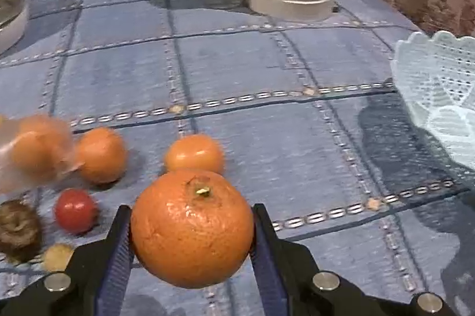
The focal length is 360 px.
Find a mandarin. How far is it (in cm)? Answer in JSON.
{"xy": [189, 220], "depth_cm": 9.8}
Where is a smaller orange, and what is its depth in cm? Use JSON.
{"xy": [189, 152], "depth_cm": 23.9}
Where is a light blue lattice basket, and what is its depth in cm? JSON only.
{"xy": [462, 93], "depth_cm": 29.9}
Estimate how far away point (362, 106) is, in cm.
30.7
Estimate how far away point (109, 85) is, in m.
0.341
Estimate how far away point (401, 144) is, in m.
0.269
